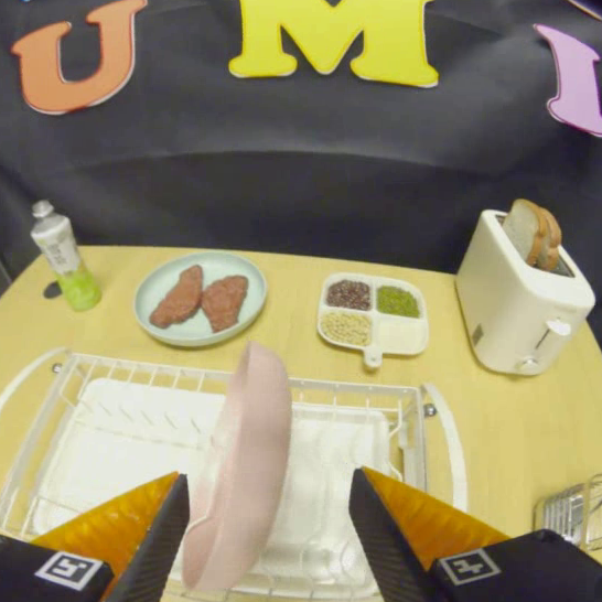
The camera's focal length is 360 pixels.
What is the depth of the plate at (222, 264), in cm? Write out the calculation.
True size ≈ 20.6 cm
Opposite edges: (138, 320), (263, 278)
Apparent size = √((263 − 138)² + (320 − 278)²) = 132 px
Distance = focal length × true size / apparent size = 360 × 20.6 / 132 = 56.2 cm
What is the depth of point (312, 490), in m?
0.33
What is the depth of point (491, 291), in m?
0.39
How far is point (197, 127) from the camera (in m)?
0.51
